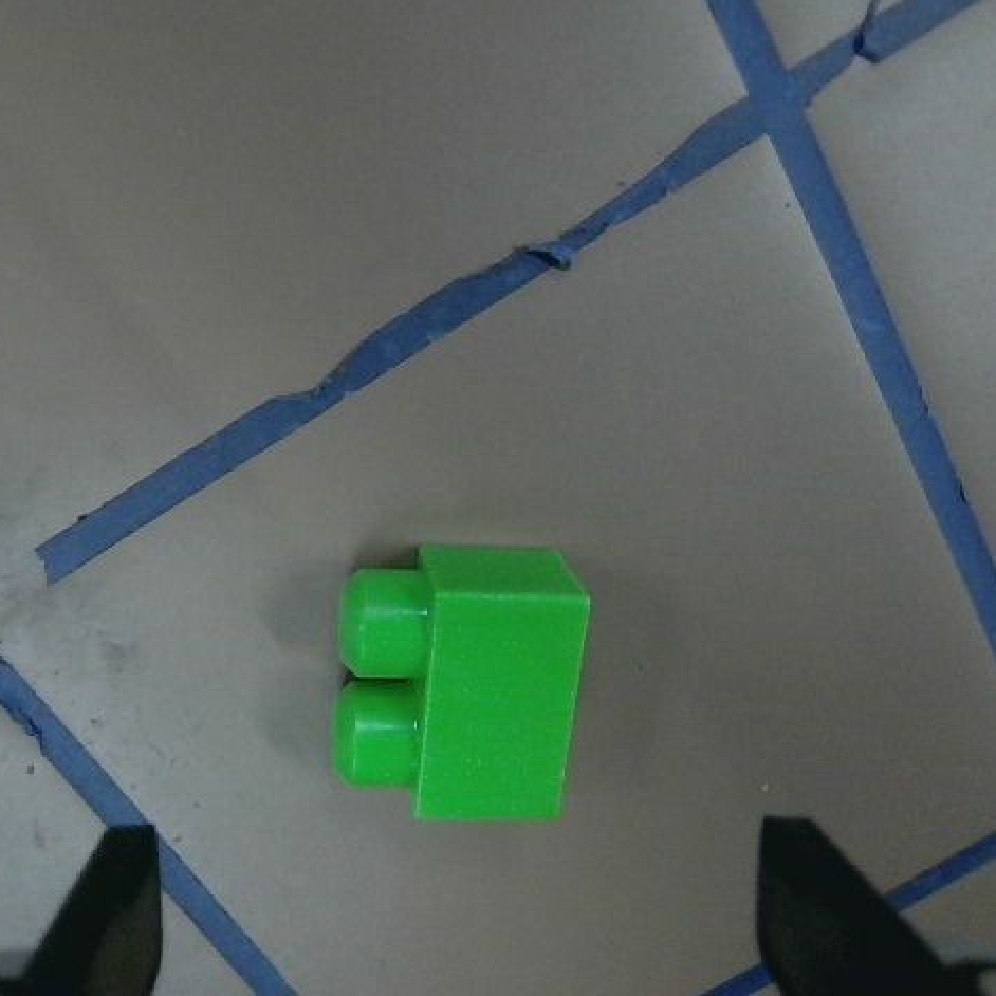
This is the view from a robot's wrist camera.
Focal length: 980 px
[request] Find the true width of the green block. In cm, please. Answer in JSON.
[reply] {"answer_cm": 5.7}
